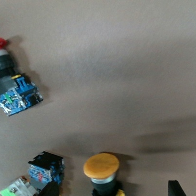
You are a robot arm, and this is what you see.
* **fingertip-to-orange-yellow cap at 101,166 lateral offset:** Left by 1.4 cm.
* **jaw tips to the orange-yellow cap at 101,166 forward along the gripper's pointing direction:** 3.5 cm.
